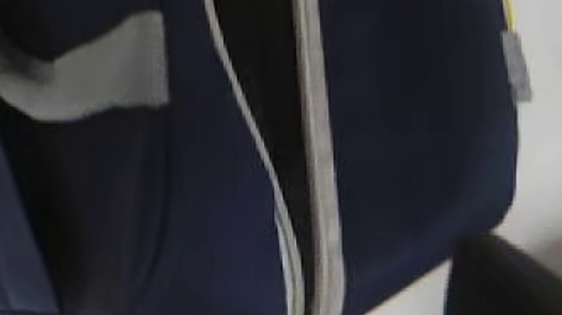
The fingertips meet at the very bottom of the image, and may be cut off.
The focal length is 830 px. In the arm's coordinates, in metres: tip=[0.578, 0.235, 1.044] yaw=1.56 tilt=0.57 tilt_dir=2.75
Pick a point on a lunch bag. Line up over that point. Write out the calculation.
Lunch bag: pixel (126, 170)
Spot straight below the gripper: (101, 264)
Offset right in the image: about 0.004 m
Offset up in the image: about 0.027 m
Image right, in the arm's axes = (cos(yaw), sin(yaw)) = (cos(1.56), sin(1.56)) = (0.011, 1.000)
Image up, in the arm's axes = (-sin(yaw), cos(yaw)) = (-1.000, 0.011)
Move = offset right * image right + offset up * image up = 0.004 * (0.011, 1.000) + 0.027 * (-1.000, 0.011) = (-0.027, 0.004) m
Goal = tip + move = (0.578, 0.235) + (-0.027, 0.004) = (0.551, 0.239) m
Distance to move = sqrt((-0.027)^2 + 0.004^2) = 0.027 m
Lined up before moving (within 0.02 m)? 0.027 >= 0.02, so no
